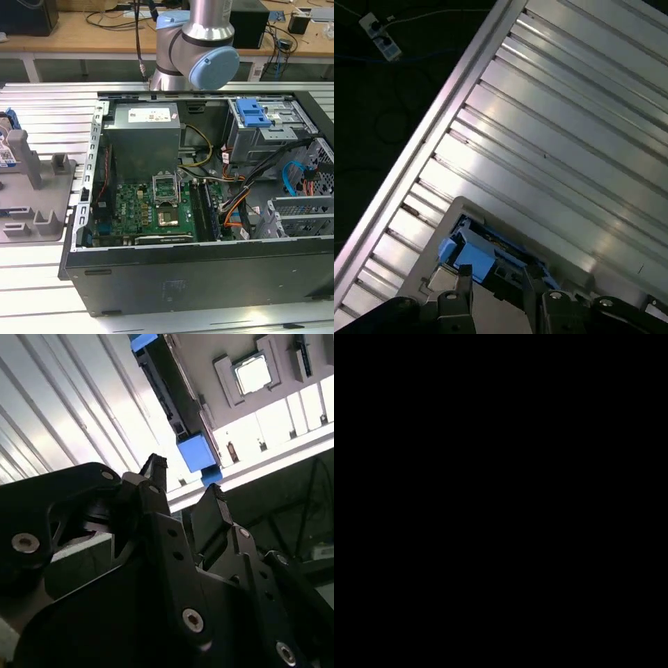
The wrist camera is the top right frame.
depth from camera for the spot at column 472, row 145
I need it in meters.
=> 0.379 meters.
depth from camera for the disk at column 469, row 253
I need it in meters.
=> 0.211 meters.
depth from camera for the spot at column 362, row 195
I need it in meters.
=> 1.168 meters.
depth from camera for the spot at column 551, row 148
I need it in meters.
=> 0.381 meters.
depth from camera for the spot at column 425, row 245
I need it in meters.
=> 0.357 meters.
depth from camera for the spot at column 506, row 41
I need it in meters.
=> 0.386 meters.
